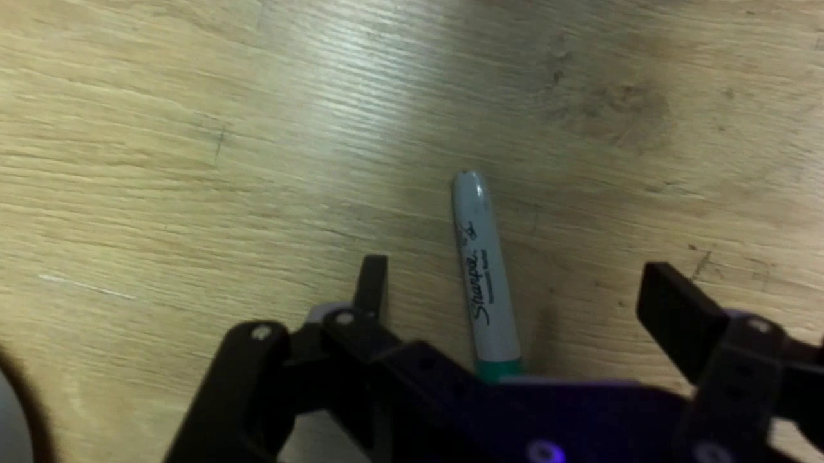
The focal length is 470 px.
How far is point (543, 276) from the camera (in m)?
0.227
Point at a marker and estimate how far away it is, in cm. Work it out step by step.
Location: (499, 365)
Opposite edges: (464, 279), (505, 272)
Size in the image = √((505 - 464)² + (279 - 272)²) = 42 px
Physical size ≈ 1.9 cm
Depth = focal length × physical size / size in the image = 470 × 1.9 / 42 = 21.3 cm
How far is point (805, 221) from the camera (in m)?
0.236
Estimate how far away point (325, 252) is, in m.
0.220
